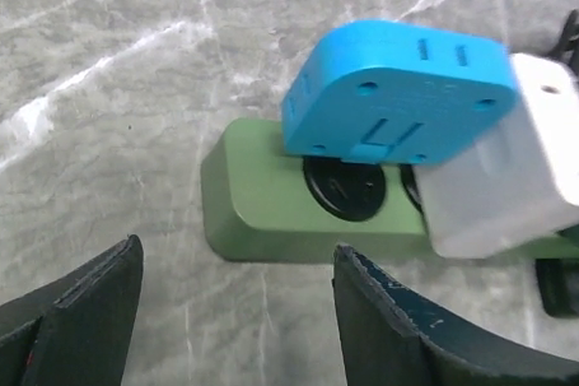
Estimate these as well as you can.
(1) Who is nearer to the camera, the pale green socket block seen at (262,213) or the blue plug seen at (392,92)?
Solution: blue plug
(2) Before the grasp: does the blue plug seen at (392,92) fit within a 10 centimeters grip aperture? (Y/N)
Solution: Y
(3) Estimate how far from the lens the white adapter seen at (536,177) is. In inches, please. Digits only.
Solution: 5.9
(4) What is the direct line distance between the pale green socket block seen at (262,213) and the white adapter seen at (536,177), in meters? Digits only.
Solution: 0.086
